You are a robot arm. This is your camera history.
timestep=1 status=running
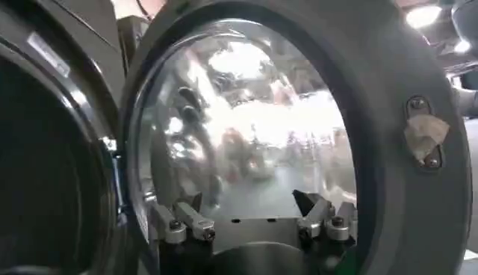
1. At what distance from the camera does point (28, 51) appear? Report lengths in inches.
14.6
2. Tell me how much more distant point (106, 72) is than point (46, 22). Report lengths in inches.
4.5
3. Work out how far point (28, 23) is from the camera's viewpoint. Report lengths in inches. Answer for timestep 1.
14.8
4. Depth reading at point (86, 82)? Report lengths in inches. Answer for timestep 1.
18.0
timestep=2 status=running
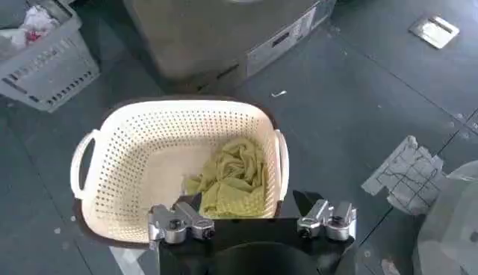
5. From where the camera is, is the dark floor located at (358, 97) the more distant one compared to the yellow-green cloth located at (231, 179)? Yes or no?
Yes
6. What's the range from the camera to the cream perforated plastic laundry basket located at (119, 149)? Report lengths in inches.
21.5
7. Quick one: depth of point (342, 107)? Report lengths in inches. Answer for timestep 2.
29.4
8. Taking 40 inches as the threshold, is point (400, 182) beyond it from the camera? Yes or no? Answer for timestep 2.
No
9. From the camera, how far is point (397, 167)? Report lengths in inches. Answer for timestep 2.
26.4
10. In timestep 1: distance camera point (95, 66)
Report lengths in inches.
18.8
